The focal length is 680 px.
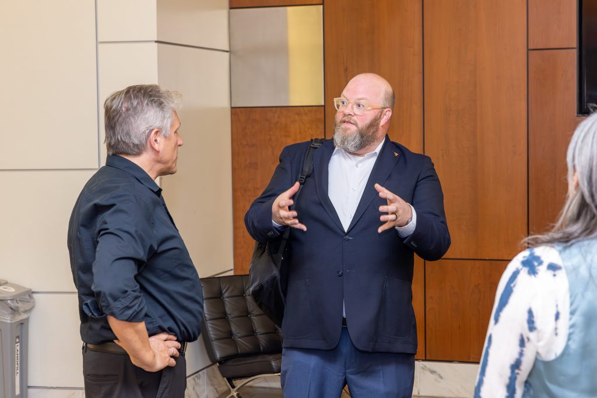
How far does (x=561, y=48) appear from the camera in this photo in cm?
452

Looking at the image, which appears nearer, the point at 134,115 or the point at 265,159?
the point at 134,115

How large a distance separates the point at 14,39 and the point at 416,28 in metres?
2.63

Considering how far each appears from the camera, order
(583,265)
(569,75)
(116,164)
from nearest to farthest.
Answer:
(583,265) < (116,164) < (569,75)

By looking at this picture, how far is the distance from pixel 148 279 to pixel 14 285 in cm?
217

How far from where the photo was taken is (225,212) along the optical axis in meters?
4.95

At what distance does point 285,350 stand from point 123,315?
904 mm

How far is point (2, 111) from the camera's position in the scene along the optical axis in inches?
161

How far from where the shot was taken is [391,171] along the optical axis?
9.23 ft

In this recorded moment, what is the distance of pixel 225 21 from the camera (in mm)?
4941

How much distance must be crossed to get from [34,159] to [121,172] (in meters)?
2.03

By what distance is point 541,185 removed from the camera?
4.58m

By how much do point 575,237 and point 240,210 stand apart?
12.4ft

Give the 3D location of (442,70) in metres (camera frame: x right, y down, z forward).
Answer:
(1.00, -0.89, 4.68)

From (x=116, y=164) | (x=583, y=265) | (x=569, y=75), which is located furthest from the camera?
(x=569, y=75)

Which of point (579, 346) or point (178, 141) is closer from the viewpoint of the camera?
point (579, 346)

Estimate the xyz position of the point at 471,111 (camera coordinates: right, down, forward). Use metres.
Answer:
(1.19, -0.60, 4.65)

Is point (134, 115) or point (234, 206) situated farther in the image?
point (234, 206)

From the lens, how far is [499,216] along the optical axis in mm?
4641

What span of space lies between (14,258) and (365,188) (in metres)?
2.46

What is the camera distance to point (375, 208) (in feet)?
8.92

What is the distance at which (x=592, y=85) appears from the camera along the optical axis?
445cm

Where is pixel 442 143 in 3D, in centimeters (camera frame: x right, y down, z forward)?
(100, -39, 470)
